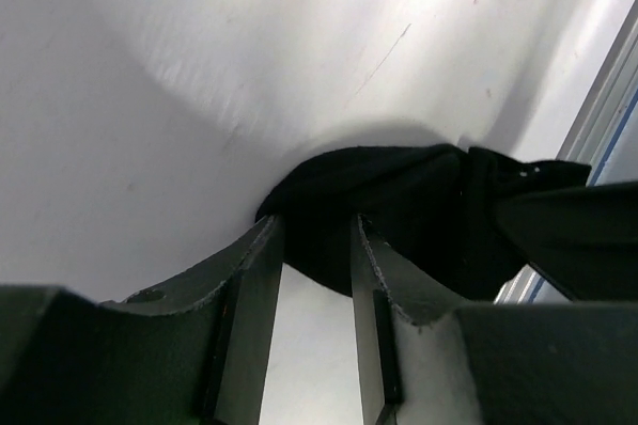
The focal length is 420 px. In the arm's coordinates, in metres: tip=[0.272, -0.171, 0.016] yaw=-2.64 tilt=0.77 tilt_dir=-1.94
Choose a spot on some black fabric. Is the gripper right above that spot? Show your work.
Black fabric: at (430, 198)
Going straight down, the gripper lands at: (304, 212)
Error right in the image ≈ 0.065 m
Error up in the image ≈ -0.012 m, ignoring height (the point only appears above the landing spot because of the viewpoint)
Image right, in the arm's axes = (cos(yaw), sin(yaw)) = (cos(-2.64), sin(-2.64)) = (-0.877, -0.481)
Image up, in the arm's axes = (-sin(yaw), cos(yaw)) = (0.481, -0.877)
Move = error right × image right + error up × image up = 0.065 × (-0.877, -0.481) + (-0.012) × (0.481, -0.877) = (-0.063, -0.021) m
New position = tip + move = (0.272, -0.171) + (-0.063, -0.021) = (0.209, -0.192) m
Distance to move = √((-0.063)² + (-0.021)²) = 0.066 m
Lined up (within 0.02 m)? 0.066 ≥ 0.02, so no
